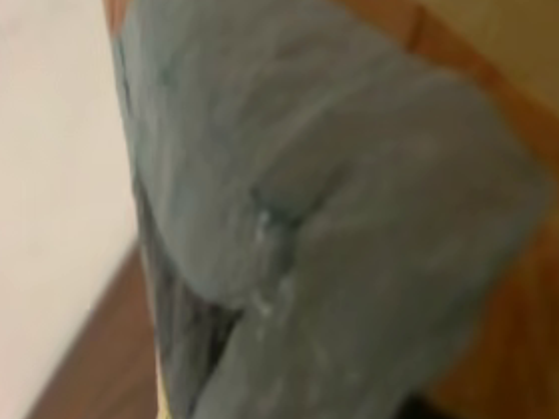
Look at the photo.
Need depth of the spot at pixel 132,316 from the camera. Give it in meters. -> approximately 0.384 meters
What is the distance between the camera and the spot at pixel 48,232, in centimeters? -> approximately 33.6 centimeters
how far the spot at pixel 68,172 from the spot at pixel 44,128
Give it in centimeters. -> approximately 2.8 centimeters
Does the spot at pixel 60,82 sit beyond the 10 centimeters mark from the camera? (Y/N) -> Y
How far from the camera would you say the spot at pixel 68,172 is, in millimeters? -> approximately 316 millimeters
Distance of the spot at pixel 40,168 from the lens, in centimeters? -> approximately 30.7 centimeters
